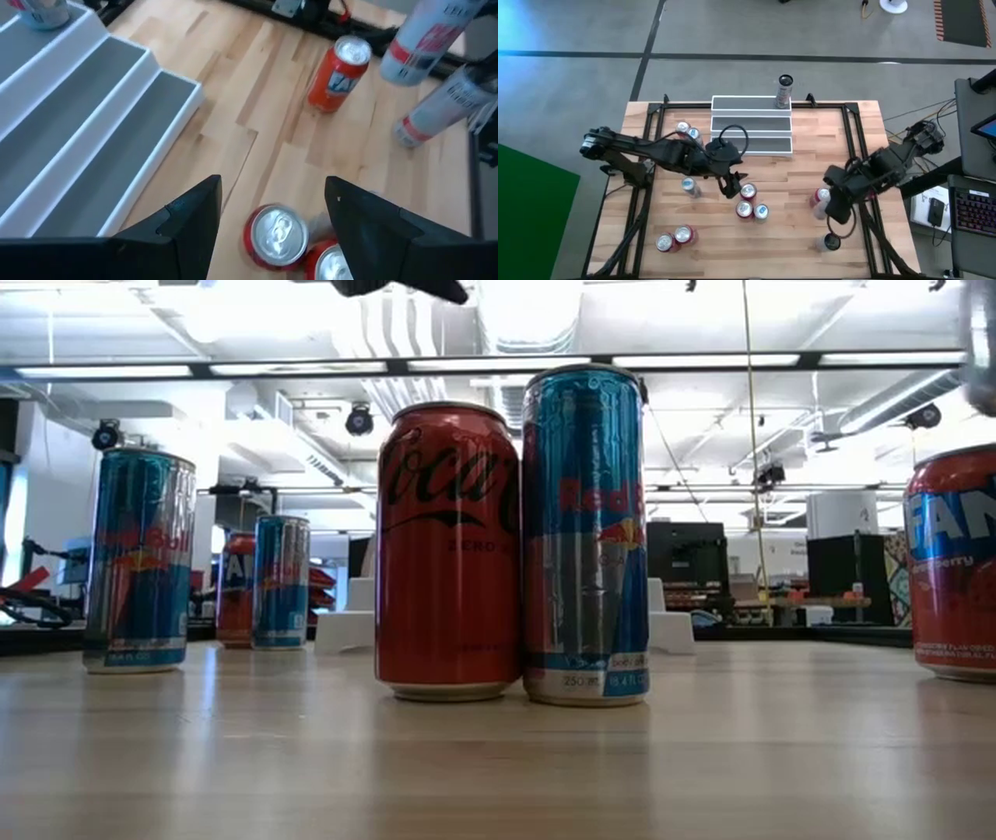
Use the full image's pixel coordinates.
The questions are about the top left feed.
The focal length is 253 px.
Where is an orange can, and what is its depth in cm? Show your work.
Pixel: (337, 74)
Edges: (321, 110), (357, 37)
Apparent size = √((357 − 321)² + (110 − 37)²) = 81 px
Physical size ≈ 12.7 cm
Depth = focal length × physical size / apparent size = 253 × 12.7 / 81 = 39.7 cm
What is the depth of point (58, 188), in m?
0.302
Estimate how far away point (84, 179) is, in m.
0.320
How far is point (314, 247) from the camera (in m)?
0.249
